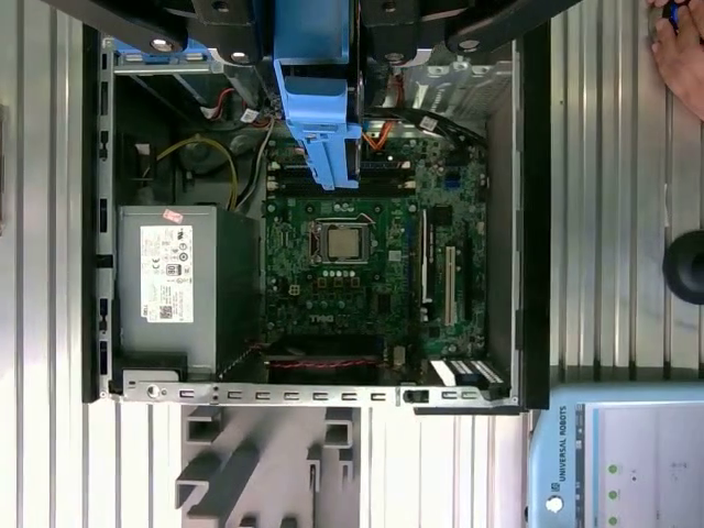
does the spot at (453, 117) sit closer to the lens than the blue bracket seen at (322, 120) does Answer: no
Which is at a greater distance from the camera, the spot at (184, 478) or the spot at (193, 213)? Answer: The spot at (184, 478) is further.
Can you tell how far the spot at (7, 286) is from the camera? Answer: Its depth is about 510 millimeters.
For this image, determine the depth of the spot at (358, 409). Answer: About 495 millimeters.
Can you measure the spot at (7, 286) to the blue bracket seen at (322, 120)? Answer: 551 millimeters
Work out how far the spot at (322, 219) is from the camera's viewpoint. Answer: Maybe 483 millimeters.
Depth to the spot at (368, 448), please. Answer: I'd say 498 millimeters.
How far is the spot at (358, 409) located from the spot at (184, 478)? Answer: Roughly 200 millimeters.
